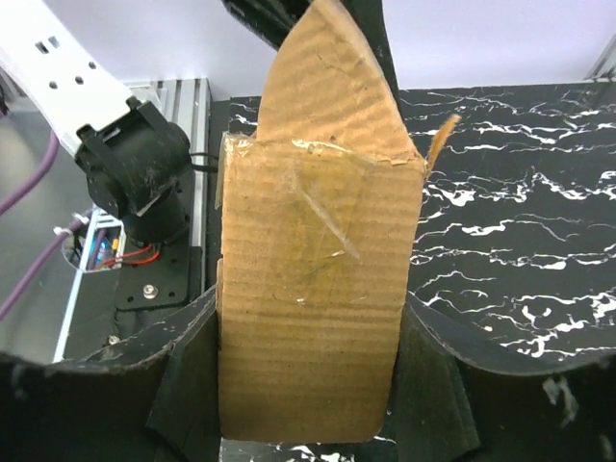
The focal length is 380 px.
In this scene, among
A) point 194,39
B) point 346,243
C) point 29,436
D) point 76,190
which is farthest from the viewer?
point 194,39

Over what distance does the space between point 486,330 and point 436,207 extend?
0.160 meters

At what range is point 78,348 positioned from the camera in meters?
0.342

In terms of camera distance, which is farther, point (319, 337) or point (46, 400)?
point (319, 337)

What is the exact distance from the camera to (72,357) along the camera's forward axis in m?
0.338

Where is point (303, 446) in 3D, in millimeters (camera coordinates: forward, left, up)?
(305, 7, -172)

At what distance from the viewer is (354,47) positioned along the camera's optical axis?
0.089 m

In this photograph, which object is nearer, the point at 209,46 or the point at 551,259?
the point at 551,259

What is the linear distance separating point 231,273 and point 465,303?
13.41 inches

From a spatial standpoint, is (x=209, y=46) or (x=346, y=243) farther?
(x=209, y=46)

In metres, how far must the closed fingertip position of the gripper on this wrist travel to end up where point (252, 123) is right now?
0.448

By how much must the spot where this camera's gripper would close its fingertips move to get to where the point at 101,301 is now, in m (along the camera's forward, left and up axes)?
(0.221, 0.206, -0.047)

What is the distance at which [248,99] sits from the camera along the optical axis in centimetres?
58.4

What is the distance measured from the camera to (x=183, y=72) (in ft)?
1.998

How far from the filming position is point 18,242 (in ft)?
1.361

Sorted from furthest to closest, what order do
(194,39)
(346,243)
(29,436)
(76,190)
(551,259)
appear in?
(194,39), (76,190), (551,259), (346,243), (29,436)

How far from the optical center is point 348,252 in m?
0.100

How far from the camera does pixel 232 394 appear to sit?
110mm

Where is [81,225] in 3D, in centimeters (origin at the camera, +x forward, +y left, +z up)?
(43.2, 26.7, 1.1)

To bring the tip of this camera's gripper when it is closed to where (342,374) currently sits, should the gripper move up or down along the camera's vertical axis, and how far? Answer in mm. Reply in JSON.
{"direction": "down", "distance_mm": 22}

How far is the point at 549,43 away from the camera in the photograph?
0.644 metres

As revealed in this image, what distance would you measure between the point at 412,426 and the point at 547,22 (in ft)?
2.448

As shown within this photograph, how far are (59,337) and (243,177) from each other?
0.357 m

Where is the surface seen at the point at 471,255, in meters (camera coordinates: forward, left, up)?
(0.420, -0.178, -0.023)

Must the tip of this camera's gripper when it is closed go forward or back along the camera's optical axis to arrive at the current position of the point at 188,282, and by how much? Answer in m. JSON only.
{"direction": "forward", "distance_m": 0.234}

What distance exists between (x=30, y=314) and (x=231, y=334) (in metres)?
0.365

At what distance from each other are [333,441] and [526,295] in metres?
0.350
